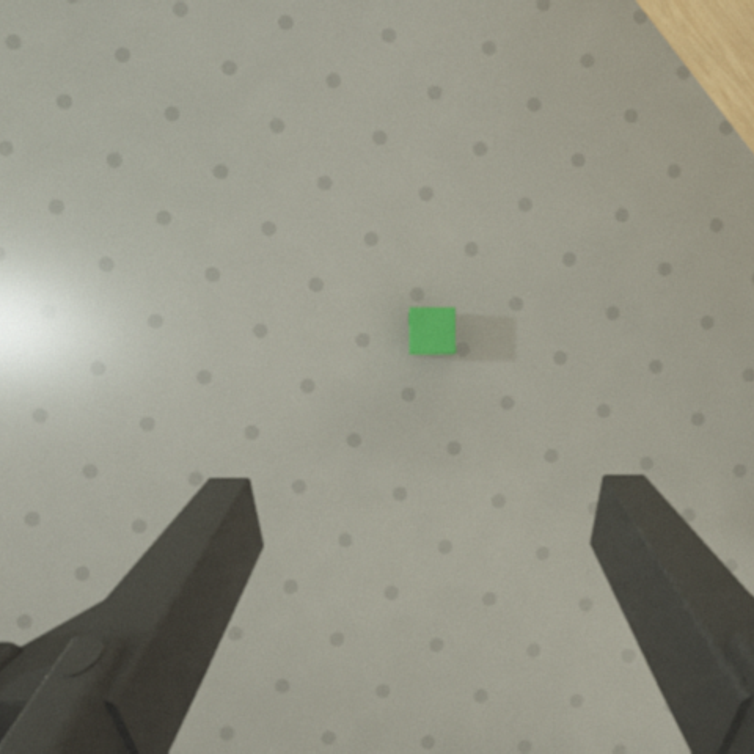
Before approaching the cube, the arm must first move 0.1 in to the right and 0.4 in up.
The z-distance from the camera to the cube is 7.4 in.
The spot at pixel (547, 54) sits 9.1 in from the gripper's fingertips.
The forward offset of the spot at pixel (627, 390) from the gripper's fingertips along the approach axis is 4.7 in.
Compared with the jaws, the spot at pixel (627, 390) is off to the right.
